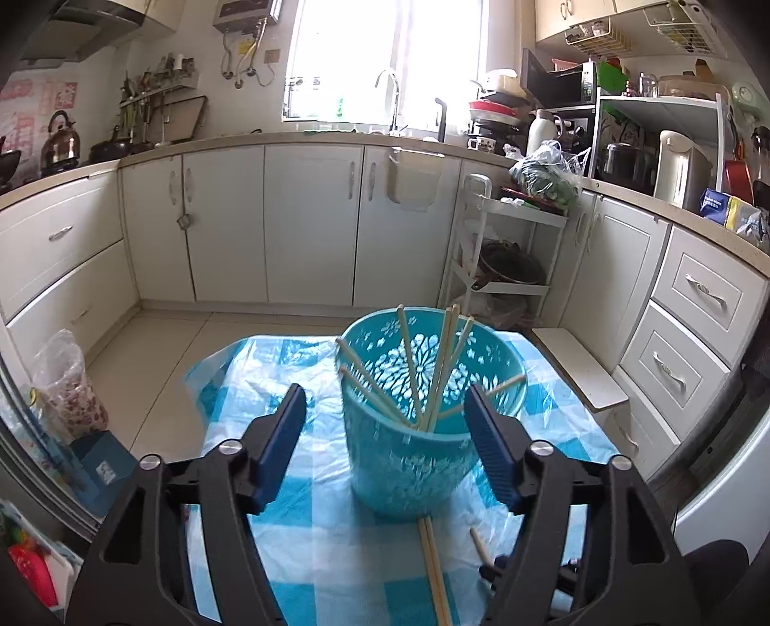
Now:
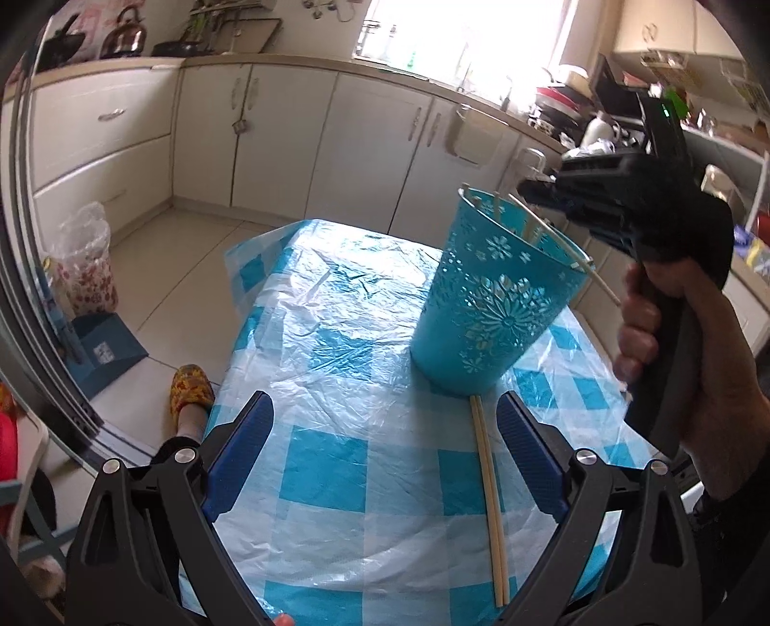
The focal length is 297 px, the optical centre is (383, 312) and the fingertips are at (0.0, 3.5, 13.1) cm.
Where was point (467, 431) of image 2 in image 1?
[416, 556]
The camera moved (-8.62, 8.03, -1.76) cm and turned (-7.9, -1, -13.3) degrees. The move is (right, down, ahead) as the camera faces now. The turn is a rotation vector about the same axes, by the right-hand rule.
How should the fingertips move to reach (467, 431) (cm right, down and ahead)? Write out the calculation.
Match in image 1: (416, 556)
Lens distortion: too large to triangulate
Estimated depth ≈ 23.3 cm
Right of the camera ≈ 7.3 cm
Down from the camera ≈ 10.1 cm
From the fingertips = (right, down, depth) - fingertips = (7.3, 10.1, 23.3) - (0.0, 3.5, 13.1) = (7.3, 6.6, 10.2) cm
Would the fingertips close on that exact spot? no
